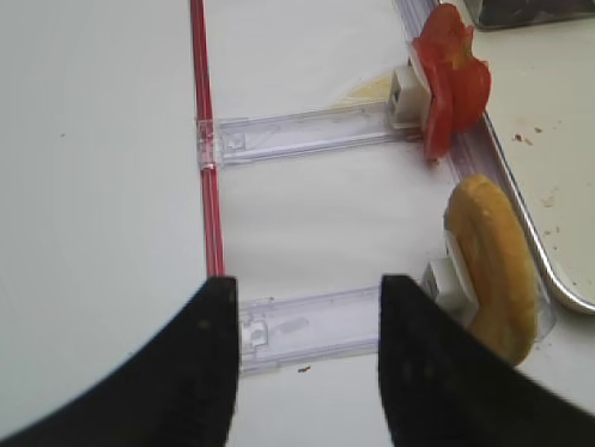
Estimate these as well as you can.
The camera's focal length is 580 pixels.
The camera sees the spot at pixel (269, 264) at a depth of 354 mm.
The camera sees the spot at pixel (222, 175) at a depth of 387 mm.
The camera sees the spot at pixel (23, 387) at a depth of 326 mm.
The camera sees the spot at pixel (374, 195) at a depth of 375 mm.
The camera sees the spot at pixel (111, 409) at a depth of 71 mm.
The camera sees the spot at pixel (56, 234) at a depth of 370 mm.
